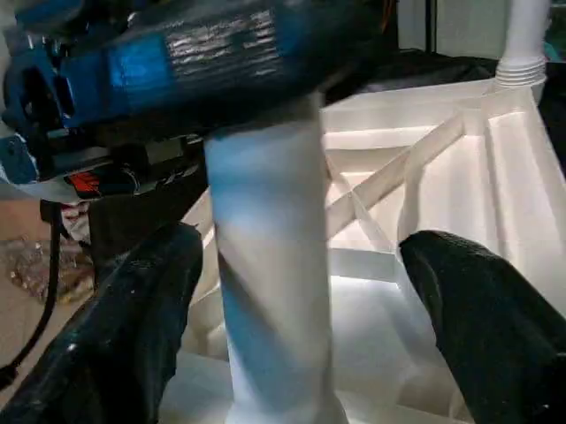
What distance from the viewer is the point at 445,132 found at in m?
0.42

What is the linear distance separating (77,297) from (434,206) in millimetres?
1378

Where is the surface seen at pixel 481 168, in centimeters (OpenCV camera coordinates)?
(21.9, -5.0, 37.5)

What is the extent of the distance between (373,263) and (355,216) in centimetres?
8.0

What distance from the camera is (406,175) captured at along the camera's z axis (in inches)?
15.67

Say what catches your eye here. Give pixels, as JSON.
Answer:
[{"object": "leg", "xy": [275, 292]}]

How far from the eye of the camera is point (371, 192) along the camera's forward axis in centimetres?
37.3

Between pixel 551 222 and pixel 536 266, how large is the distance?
5.6cm

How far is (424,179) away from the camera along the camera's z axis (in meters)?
0.39

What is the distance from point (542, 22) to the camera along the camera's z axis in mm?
380

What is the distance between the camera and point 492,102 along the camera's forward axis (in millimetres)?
434

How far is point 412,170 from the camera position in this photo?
0.40m

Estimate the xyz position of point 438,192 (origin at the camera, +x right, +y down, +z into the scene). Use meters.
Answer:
(0.167, -0.023, 0.365)

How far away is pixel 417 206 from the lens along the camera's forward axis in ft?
1.17
